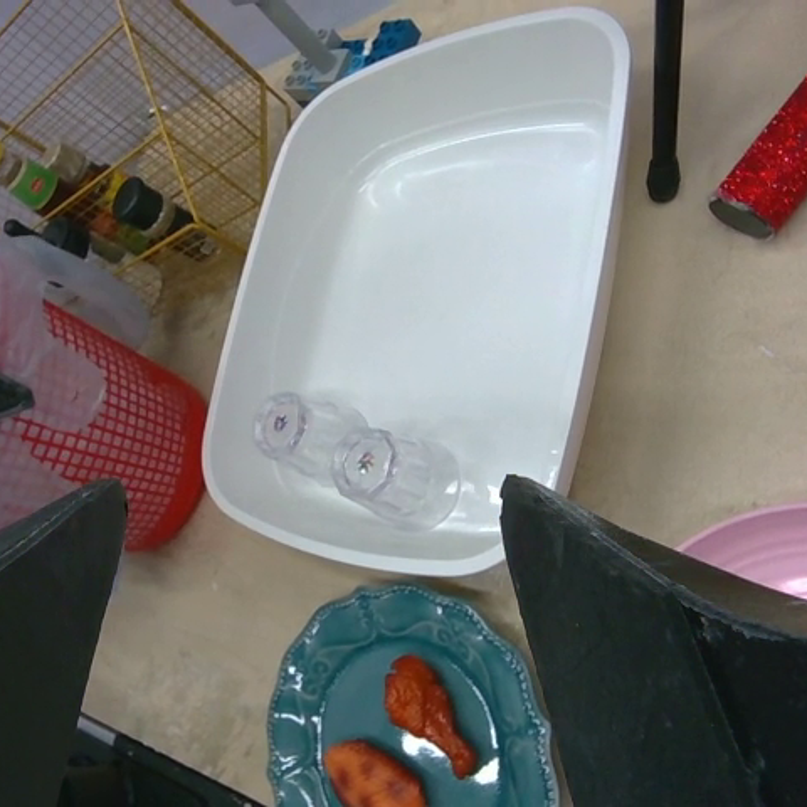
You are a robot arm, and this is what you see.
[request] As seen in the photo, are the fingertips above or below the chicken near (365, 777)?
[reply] above
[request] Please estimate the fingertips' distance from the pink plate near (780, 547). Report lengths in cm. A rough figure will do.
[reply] 28 cm
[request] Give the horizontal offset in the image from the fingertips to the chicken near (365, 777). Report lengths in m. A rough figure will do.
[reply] right: 0.03 m
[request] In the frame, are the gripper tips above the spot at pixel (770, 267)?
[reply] no
